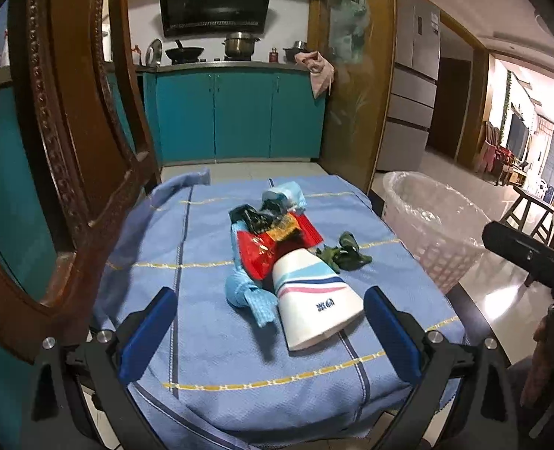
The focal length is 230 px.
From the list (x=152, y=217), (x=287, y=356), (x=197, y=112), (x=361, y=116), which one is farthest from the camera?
(x=197, y=112)

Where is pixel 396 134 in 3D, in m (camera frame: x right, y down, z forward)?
(1.024, -0.769, 1.658)

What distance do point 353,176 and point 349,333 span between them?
1304 millimetres

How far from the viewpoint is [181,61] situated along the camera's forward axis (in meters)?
1.30

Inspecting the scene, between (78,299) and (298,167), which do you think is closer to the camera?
(78,299)

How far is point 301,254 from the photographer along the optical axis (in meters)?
0.23

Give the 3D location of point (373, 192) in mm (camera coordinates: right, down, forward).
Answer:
(671, -221, 1477)

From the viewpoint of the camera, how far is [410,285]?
0.818 feet

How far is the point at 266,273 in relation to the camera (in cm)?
22.4

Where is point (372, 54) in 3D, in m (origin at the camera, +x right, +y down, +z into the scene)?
(0.551, -0.958, 0.944)

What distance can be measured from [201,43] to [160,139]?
0.95m

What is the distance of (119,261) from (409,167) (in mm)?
2308

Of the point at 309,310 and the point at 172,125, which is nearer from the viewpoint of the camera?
the point at 309,310

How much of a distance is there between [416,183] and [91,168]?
60.9 centimetres

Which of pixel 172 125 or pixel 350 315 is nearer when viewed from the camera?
pixel 350 315

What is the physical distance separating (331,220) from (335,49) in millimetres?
1660

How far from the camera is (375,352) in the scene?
0.18m

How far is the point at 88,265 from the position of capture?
0.15 metres

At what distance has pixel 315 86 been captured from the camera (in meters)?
1.44

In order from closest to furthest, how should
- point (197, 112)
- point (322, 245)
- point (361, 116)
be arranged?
point (322, 245) → point (361, 116) → point (197, 112)

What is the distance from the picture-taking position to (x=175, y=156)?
5.182 feet

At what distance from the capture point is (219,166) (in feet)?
5.47

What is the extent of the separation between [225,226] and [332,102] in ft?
5.15
